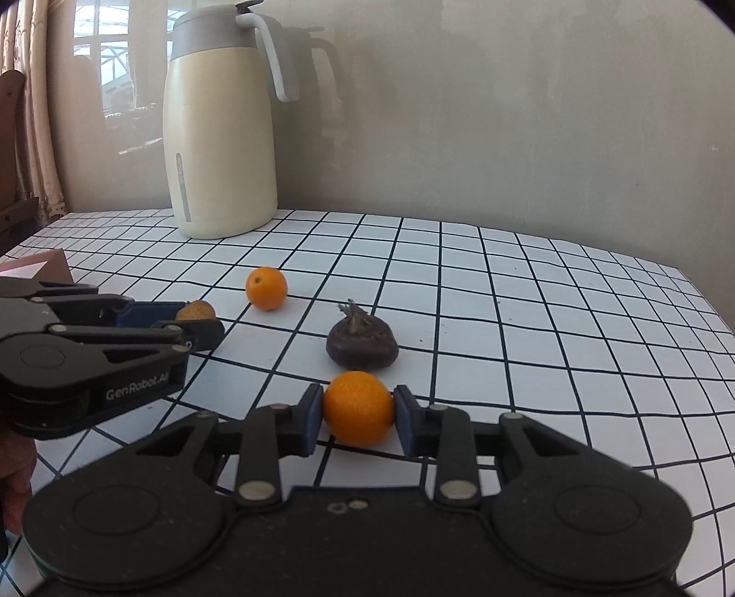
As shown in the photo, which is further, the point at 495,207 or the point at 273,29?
the point at 495,207

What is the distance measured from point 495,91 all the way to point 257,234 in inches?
13.05

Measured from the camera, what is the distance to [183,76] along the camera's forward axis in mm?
260

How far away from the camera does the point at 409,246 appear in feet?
1.135

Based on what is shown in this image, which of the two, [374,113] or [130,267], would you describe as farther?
[374,113]

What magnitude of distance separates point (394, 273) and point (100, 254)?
0.375 meters

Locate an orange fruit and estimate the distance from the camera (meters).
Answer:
[357,408], 0.125 meters

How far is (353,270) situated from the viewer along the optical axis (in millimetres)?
304

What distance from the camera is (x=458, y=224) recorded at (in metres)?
0.404

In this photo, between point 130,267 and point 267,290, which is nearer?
point 267,290

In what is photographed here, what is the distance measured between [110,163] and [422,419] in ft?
2.323

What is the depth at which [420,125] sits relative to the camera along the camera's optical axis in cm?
37.0

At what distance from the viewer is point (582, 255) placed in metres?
0.351

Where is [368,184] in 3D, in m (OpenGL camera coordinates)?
(0.010, 0.168, -0.428)

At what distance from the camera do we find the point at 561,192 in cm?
36.9

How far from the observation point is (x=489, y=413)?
0.575ft

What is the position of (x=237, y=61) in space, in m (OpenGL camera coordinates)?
(-0.128, 0.261, -0.267)

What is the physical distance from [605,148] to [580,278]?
0.639 feet
